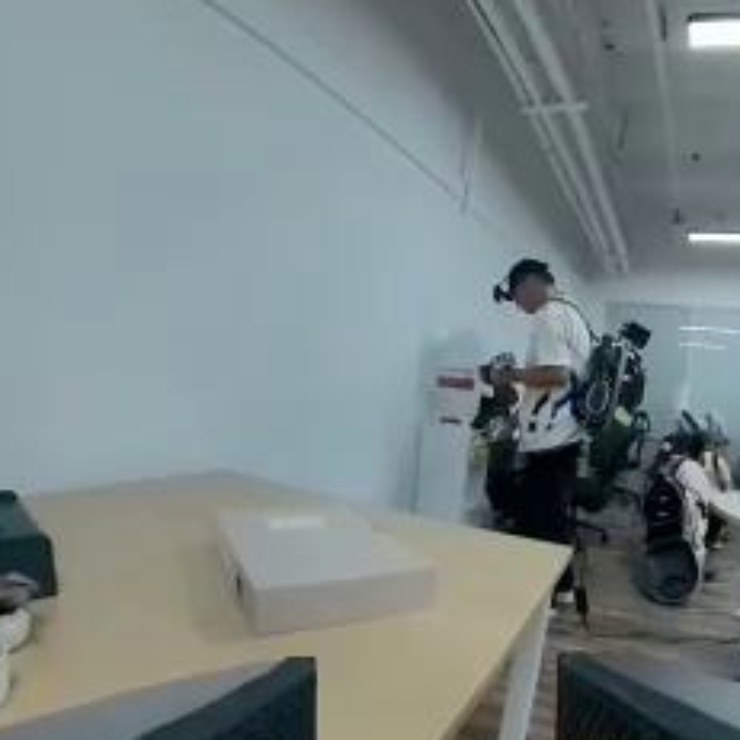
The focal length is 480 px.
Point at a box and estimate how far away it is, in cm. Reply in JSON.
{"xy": [325, 565], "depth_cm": 55.1}
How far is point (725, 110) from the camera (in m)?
3.30
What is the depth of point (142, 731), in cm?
6.2
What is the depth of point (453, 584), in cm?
67.1
